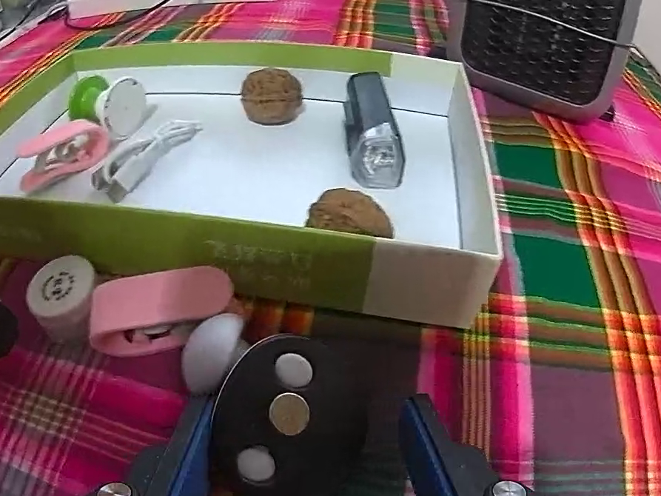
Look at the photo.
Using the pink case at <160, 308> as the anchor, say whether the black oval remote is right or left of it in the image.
right
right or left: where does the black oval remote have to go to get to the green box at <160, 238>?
left
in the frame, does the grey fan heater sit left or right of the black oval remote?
right
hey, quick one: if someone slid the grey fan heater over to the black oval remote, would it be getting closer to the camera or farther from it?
closer
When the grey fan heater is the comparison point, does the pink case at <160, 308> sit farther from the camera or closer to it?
closer
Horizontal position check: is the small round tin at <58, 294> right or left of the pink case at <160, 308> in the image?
left
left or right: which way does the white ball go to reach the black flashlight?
right
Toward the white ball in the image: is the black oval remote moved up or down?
up
